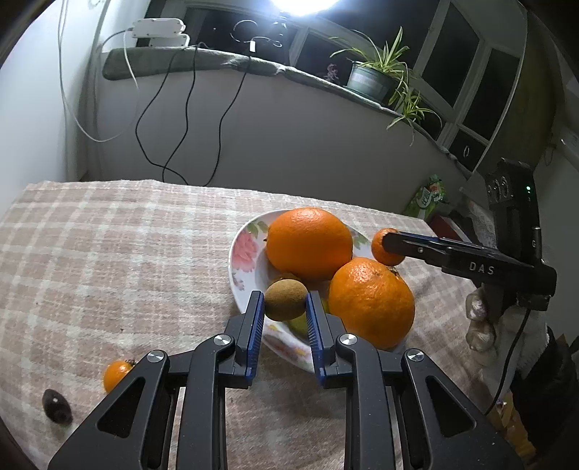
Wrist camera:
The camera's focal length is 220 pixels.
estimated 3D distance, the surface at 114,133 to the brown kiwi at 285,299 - 0.565m
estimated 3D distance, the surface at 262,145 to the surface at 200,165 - 0.169m
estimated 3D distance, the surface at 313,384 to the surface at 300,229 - 0.122m
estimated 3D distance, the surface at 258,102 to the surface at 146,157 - 0.302m
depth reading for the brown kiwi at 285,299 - 0.116m
